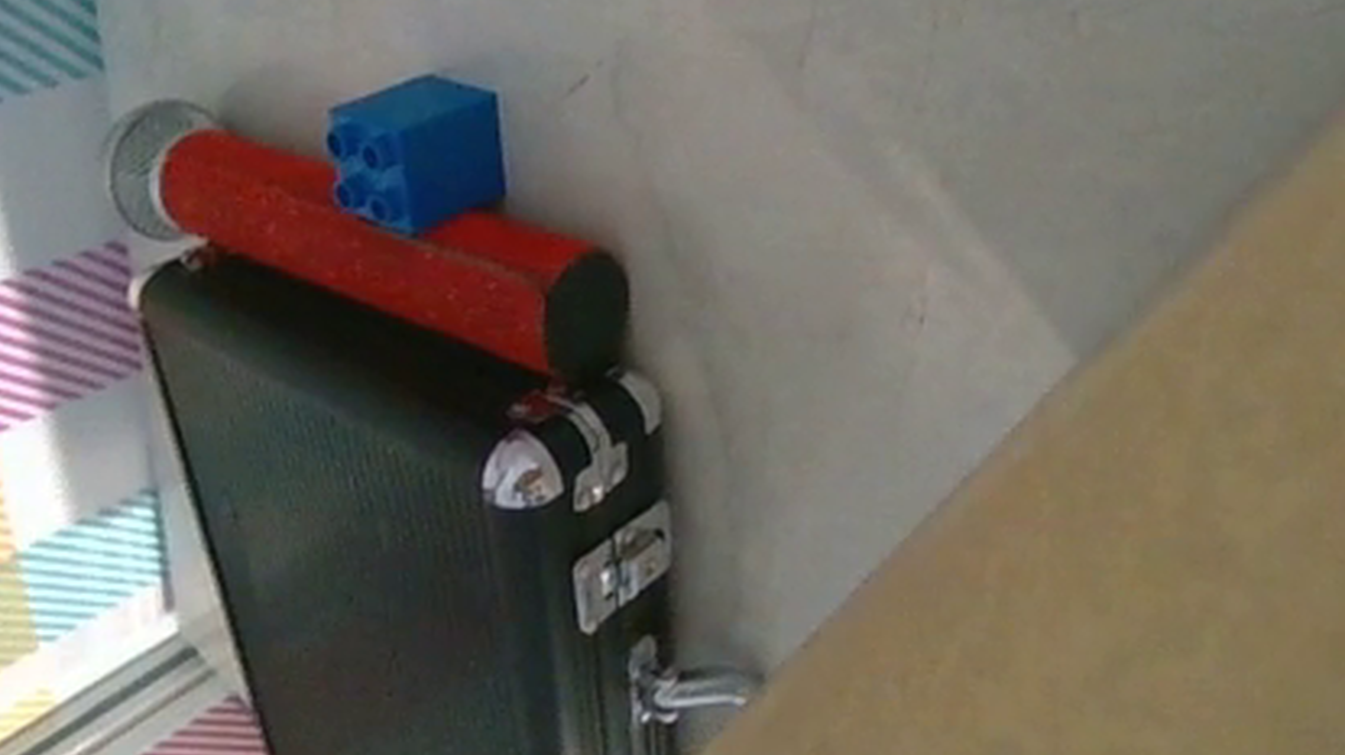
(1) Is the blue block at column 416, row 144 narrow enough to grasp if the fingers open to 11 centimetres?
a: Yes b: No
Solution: a
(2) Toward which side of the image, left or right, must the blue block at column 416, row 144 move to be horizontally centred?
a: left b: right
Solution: b
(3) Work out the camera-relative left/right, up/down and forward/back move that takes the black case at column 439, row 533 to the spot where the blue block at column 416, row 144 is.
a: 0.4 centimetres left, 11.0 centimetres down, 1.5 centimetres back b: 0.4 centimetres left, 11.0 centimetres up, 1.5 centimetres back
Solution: b
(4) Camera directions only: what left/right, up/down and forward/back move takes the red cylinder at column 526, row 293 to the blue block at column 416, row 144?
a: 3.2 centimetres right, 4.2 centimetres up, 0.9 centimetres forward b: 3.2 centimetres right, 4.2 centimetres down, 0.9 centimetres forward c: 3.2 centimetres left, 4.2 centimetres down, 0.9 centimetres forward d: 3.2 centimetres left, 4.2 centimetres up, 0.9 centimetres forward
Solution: d
